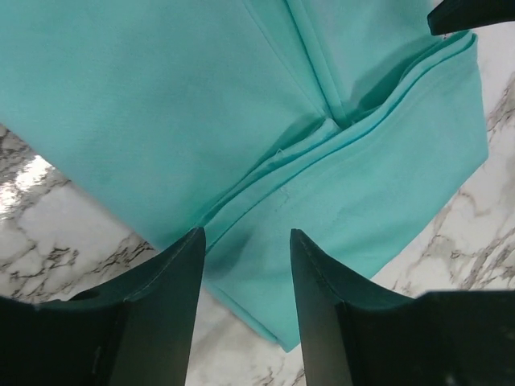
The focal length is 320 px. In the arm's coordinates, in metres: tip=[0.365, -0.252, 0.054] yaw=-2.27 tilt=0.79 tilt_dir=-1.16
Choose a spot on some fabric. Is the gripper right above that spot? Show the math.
Fabric: pixel (247, 120)
Spot straight below the gripper: (231, 225)
Gap right in the picture ≈ 0.013 m
Gap up in the picture ≈ 0.055 m
Picture right, in the arm's axes = (cos(yaw), sin(yaw)) = (cos(-2.27), sin(-2.27)) = (-0.644, -0.765)
Picture up, in the arm's axes = (-sin(yaw), cos(yaw)) = (0.765, -0.644)
Move = gap right * picture right + gap up * picture up = 0.013 * (-0.644, -0.765) + 0.055 * (0.765, -0.644) = (0.034, -0.045) m
New position = tip + move = (0.365, -0.252) + (0.034, -0.045) = (0.399, -0.297) m
Distance to move = sqrt(0.034^2 + (-0.045)^2) = 0.056 m
Lined up (within 0.02 m)? 0.056 >= 0.02, so no
